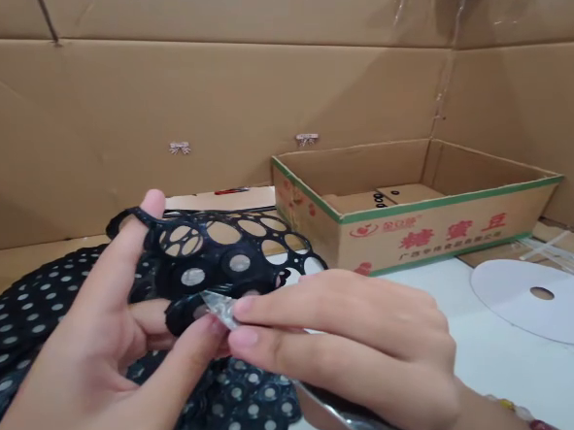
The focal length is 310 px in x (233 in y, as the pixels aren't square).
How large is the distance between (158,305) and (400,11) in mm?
681

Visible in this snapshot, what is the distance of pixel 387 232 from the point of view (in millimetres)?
443

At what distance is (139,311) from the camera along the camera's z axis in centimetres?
14.8

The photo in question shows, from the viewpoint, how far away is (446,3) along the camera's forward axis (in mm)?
501

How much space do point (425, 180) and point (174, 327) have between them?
0.76 m

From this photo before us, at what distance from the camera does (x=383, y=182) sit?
0.74m

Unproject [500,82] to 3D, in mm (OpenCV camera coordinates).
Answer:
(391, -319, 518)

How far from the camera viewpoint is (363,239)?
43.7 cm

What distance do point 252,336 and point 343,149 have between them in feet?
1.94

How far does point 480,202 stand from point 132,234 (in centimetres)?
48.2

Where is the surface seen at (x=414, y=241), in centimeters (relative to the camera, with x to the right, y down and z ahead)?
(19.1, 4.9, 47.8)

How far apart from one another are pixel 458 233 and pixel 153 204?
48.6 centimetres

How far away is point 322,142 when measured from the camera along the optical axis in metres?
0.63

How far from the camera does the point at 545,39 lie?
43.4cm

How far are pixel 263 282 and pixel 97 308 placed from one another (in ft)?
0.24

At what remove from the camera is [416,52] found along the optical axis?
546 mm

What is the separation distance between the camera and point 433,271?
533mm

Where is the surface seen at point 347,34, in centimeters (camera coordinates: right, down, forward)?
(10.7, -42.1, 48.3)
